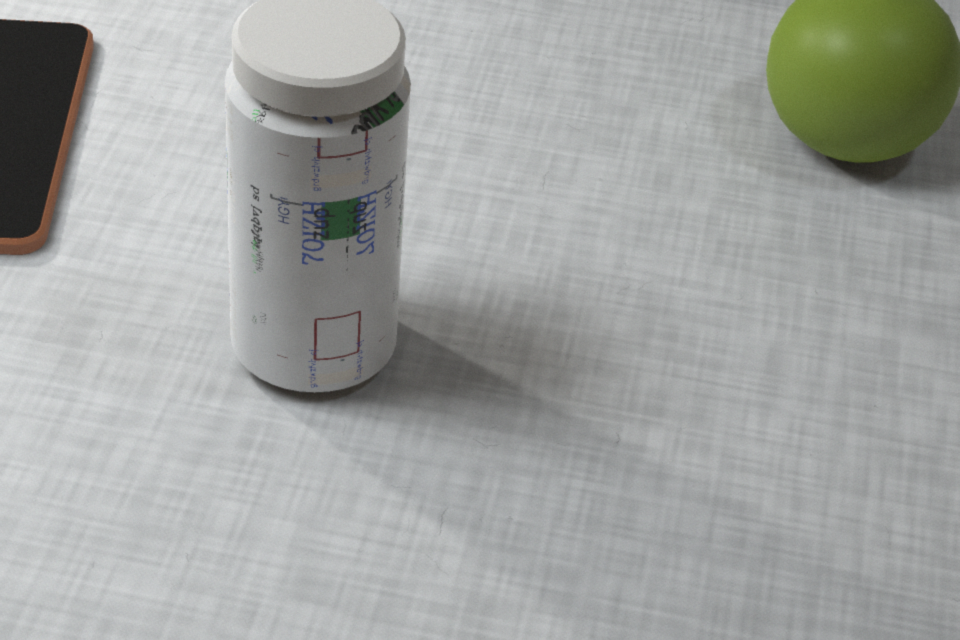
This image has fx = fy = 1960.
(1) How much distance separates the camera from the spot at (607, 40)? Answer in centimetres. Digits only.
Solution: 90.2
(2) the depth at the jar at (316, 189)? Answer in centimetres. Digits only.
Solution: 64.8
(3) Please report the distance between the lens and the spot at (246, 547). Answer in centimetres. Digits only.
Solution: 66.3
(4) Quick one: depth of the spot at (916, 526)? Answer in centimetres. Digits only.
Solution: 69.1
